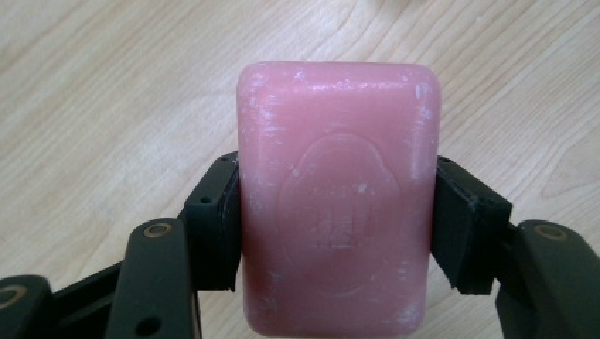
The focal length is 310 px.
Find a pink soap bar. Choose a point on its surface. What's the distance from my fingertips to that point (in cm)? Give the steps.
Where the fingertips would meet: pixel (327, 187), depth ≈ 11.2 cm
Pink soap bar: pixel (338, 119), depth ≈ 7.7 cm
Ahead = object depth - fingertip depth = 7.7 - 11.2 = -3.5 cm
Right of the fingertips ≈ -0.1 cm
Down from the fingertips ≈ -1.9 cm
Straight-line distance = √(ahead² + right² + down²) = √((-3.5)² + (-0.1)² + (-1.9)²) = 4.0 cm
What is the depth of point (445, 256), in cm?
8.2
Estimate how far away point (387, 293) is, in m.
0.085
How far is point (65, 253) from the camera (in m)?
0.155
